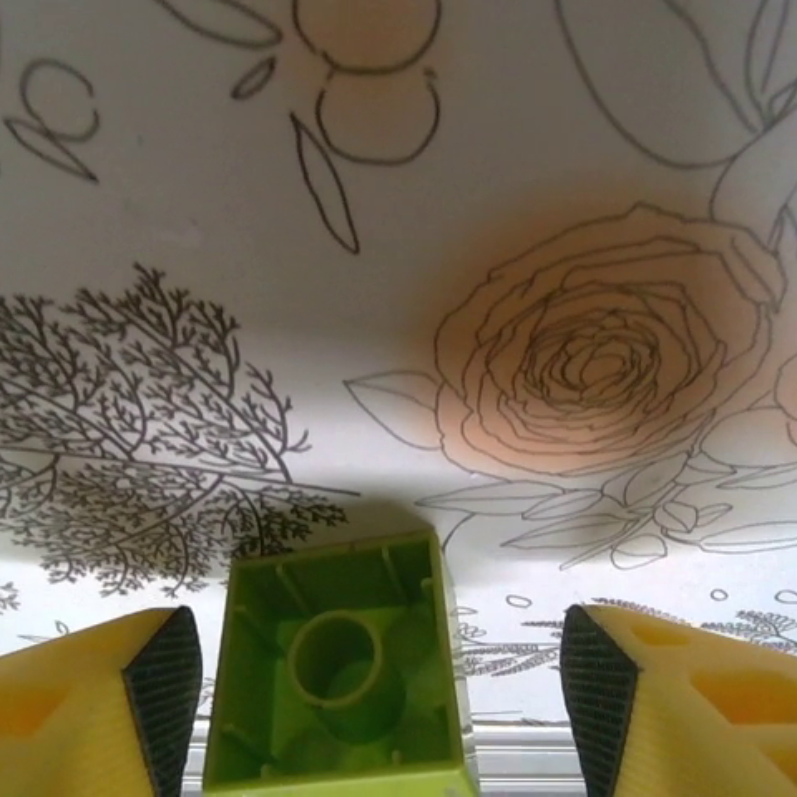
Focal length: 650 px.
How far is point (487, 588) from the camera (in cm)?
10.6
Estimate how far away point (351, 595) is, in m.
0.099
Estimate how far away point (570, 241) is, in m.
0.060
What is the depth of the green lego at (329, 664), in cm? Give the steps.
Physical size ≈ 3.1 cm
Edge pixels: (220, 664), (454, 664)
Size in pixels = 454 - 220 = 234 px
Depth = focal length × physical size / size in pixels = 650 × 3.1 / 234 = 8.6 cm
